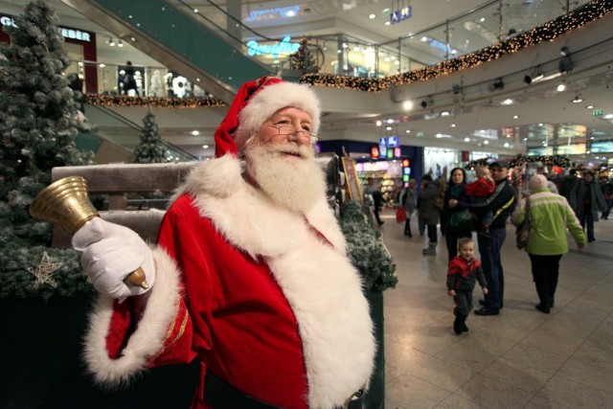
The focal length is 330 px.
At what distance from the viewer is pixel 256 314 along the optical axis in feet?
3.43

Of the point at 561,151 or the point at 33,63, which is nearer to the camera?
the point at 33,63

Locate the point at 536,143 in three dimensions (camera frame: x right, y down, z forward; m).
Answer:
(15.84, -4.21, 22.84)

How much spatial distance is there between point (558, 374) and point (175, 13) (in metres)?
7.73

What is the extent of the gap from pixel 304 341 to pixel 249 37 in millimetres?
15780

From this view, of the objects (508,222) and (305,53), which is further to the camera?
(508,222)

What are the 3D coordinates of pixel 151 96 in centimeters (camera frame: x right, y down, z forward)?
(-504, -352, 1082)

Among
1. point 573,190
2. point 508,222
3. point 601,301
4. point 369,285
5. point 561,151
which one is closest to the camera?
point 369,285

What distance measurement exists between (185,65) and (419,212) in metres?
6.09

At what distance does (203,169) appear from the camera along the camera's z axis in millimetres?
1168

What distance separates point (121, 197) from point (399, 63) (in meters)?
10.5

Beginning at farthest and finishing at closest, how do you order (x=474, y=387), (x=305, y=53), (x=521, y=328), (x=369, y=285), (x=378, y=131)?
(x=378, y=131) > (x=305, y=53) > (x=521, y=328) > (x=474, y=387) > (x=369, y=285)

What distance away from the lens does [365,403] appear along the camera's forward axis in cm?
212

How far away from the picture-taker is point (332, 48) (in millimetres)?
10516

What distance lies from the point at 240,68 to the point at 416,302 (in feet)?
19.2

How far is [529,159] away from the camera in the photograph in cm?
941

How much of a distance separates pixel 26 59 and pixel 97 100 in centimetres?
883

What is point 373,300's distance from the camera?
213 cm

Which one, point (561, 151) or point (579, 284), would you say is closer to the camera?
point (579, 284)

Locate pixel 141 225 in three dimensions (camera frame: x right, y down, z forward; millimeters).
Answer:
(-1210, 154, 2434)

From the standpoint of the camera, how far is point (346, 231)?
254 cm

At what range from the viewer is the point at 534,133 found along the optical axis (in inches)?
700

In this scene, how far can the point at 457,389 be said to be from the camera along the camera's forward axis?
8.43 ft
